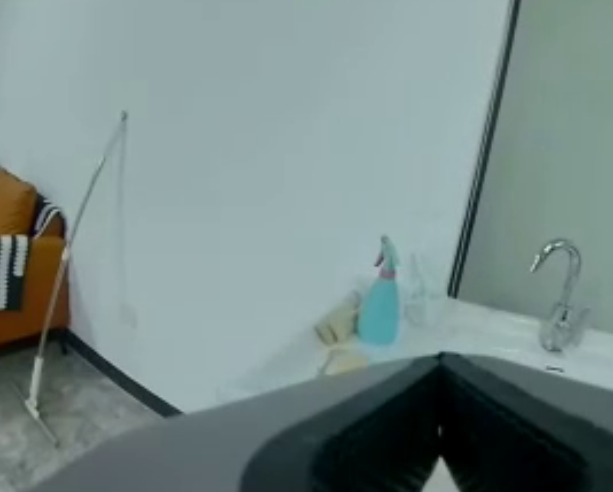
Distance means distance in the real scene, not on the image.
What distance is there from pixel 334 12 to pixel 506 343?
0.942m

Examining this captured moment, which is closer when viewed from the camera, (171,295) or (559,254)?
(559,254)

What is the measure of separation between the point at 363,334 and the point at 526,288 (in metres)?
0.546

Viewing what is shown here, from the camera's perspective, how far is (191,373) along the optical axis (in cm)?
124.9

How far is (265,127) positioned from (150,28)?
68.3cm

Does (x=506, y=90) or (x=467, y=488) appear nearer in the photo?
(x=467, y=488)

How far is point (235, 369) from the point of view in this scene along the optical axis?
1143mm

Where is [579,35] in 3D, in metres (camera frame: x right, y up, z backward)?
(0.737, 0.603, -0.655)

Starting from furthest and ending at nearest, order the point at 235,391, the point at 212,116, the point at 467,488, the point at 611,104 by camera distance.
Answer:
the point at 212,116 > the point at 611,104 > the point at 235,391 > the point at 467,488

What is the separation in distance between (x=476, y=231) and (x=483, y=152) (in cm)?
23.6

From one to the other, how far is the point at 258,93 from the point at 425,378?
99.6 cm

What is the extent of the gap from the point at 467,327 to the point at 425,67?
2.064 feet

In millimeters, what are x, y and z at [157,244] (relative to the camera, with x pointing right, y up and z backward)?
(-504, -4, -1229)

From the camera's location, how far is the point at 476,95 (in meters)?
0.679

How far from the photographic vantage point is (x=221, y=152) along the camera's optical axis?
104.5 cm

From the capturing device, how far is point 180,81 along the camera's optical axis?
1103mm

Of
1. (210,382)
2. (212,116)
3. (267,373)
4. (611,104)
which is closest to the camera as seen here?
(267,373)

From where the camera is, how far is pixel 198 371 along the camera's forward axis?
1230 mm

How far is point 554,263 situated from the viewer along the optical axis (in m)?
0.811

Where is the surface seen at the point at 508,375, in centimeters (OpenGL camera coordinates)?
(5.4, -4.0, -8.6)

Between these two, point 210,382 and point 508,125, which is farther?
point 210,382

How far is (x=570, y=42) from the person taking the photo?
0.673m

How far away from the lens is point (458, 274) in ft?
3.122
